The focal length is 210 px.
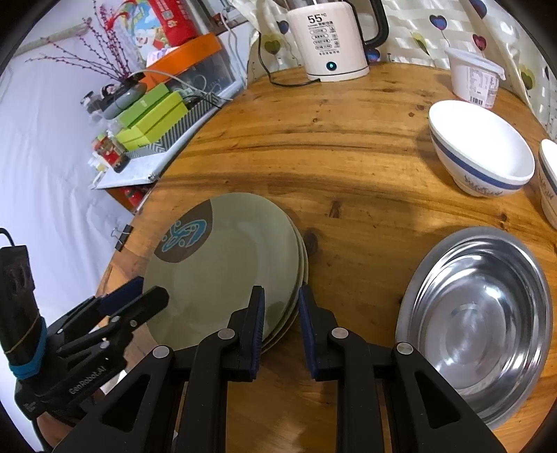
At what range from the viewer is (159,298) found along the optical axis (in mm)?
145

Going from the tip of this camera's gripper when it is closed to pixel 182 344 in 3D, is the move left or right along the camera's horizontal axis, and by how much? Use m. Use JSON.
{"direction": "left", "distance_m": 0.074}

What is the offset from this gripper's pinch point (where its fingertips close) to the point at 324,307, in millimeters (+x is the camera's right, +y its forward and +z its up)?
(32, 18, -15)

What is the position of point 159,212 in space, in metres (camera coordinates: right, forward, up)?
(-0.185, 0.297, 0.038)

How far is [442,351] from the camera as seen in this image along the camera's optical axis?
0.096 meters

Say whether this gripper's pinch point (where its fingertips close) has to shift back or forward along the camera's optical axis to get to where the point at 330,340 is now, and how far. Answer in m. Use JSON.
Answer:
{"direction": "back", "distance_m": 0.056}

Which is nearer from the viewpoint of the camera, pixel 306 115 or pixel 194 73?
pixel 306 115

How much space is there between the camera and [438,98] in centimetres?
22.5

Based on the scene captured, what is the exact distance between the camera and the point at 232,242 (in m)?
0.179

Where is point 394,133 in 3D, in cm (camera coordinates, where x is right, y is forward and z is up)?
(14.2, 21.1, 12.5)

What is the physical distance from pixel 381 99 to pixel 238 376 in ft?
1.232

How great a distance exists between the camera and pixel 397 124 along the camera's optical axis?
218mm

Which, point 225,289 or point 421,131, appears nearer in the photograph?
point 225,289

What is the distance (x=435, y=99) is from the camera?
0.736 ft

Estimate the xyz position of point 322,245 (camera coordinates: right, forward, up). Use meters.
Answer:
(0.036, 0.173, -0.007)

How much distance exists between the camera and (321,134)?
25.2 centimetres

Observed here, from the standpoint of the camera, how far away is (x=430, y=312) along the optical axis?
109mm

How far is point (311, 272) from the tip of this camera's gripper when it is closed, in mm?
44

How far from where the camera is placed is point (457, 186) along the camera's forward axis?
0.149m

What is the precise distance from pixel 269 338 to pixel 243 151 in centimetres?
25.7

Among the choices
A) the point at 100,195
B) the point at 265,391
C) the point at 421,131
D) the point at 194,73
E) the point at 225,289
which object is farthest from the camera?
the point at 100,195

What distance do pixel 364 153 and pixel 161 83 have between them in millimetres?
537

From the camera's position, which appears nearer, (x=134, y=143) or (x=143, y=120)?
(x=143, y=120)

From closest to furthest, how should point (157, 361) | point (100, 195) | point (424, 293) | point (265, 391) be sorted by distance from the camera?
point (157, 361), point (424, 293), point (265, 391), point (100, 195)

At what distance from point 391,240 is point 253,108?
369 millimetres

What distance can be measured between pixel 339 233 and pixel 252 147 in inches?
7.55

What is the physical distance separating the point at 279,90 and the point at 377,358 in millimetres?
494
